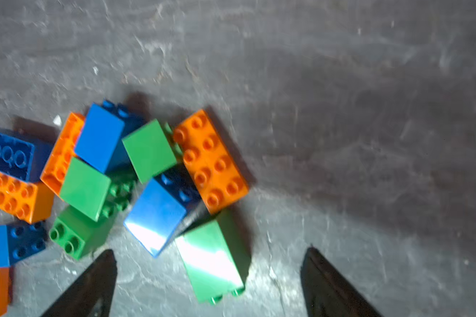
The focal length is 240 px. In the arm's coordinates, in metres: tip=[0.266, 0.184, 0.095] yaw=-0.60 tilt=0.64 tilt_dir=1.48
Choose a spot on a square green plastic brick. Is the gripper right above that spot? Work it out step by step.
Square green plastic brick: at (213, 250)
Going straight down, the gripper lands at: (242, 212)
Error right in the image: about -0.012 m
Error up in the image: about -0.014 m
Image right, in the arm's axes = (cos(yaw), sin(yaw)) = (cos(-0.60), sin(-0.60)) = (0.825, -0.565)
Image up, in the arm's axes = (-sin(yaw), cos(yaw)) = (0.565, 0.825)
Move = error right * image right + error up * image up = -0.012 * (0.825, -0.565) + (-0.014) * (0.565, 0.825) = (-0.018, -0.005) m
Target = tip + move = (0.266, 0.184) + (-0.018, -0.005) = (0.248, 0.179) m
Distance to move = sqrt((-0.018)^2 + (-0.005)^2) = 0.019 m
Lined up (within 0.02 m)? 0.019 < 0.02, so yes
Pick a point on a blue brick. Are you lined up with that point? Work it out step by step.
Blue brick: at (16, 154)
Going straight down, the gripper lands at: (242, 212)
Error right in the image: about -0.192 m
Error up in the image: about 0.037 m
Image right, in the arm's axes = (cos(yaw), sin(yaw)) = (cos(-0.60), sin(-0.60)) = (0.825, -0.565)
Image up, in the arm's axes = (-sin(yaw), cos(yaw)) = (0.565, 0.825)
Move = error right * image right + error up * image up = -0.192 * (0.825, -0.565) + 0.037 * (0.565, 0.825) = (-0.137, 0.139) m
Target = tip + move = (0.266, 0.184) + (-0.137, 0.139) = (0.129, 0.323) m
Distance to move = sqrt((-0.137)^2 + 0.139^2) = 0.195 m
Lined up (within 0.02 m)? 0.195 >= 0.02, so no
